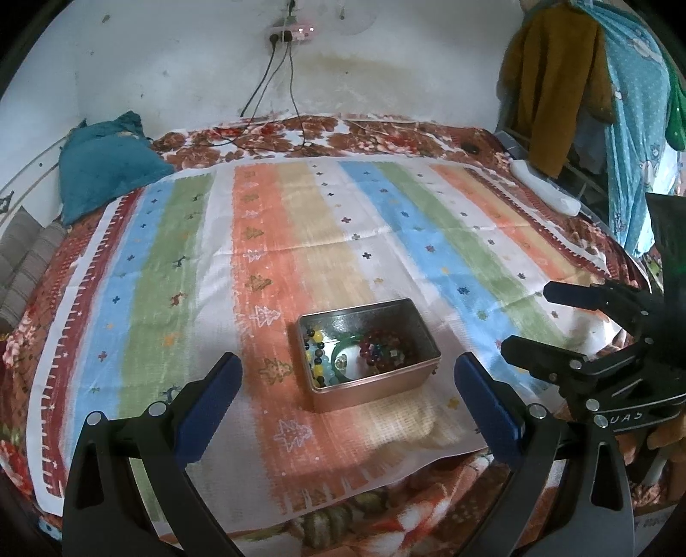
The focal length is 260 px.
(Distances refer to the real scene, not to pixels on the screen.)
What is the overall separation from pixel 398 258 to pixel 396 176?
1.295 ft

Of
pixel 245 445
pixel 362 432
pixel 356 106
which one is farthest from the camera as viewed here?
pixel 356 106

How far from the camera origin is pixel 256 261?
426 millimetres

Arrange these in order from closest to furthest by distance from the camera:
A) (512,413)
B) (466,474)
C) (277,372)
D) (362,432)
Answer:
(512,413) → (466,474) → (362,432) → (277,372)

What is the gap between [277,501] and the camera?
0.604 feet

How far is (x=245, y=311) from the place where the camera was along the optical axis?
1.145 ft

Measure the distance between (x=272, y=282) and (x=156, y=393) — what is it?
0.787 feet

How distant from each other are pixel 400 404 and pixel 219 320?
262 millimetres

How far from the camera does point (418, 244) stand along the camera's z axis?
0.511 meters

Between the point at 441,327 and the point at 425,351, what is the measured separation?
8.3 centimetres

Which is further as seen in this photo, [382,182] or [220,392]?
[382,182]

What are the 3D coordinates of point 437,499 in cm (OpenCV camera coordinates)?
(7.0, 16.9, 14.5)

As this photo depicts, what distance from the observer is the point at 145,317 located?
31.5 centimetres

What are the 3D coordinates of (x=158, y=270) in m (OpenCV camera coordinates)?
(-0.338, -0.023, 0.383)

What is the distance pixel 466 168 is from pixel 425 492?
110.2 centimetres

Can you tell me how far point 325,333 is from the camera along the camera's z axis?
32.2cm

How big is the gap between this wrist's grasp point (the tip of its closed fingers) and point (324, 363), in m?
0.198

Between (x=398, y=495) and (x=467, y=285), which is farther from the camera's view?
(x=467, y=285)

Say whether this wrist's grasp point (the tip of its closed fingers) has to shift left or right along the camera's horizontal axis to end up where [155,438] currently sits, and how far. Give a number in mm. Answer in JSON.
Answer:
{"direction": "left", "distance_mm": 57}

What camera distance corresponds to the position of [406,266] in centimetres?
45.8

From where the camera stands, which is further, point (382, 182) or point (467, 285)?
point (382, 182)

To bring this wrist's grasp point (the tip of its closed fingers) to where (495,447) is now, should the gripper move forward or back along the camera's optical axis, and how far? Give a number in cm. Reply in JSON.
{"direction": "back", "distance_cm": 6.4}

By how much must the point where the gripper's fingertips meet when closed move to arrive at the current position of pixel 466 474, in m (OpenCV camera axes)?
(0.098, 0.124, 0.028)

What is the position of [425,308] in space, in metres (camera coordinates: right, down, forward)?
(0.119, 0.040, 0.391)

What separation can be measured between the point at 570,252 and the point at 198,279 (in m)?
0.974

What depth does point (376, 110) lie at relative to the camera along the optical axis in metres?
1.003

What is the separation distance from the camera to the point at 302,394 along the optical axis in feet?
0.922
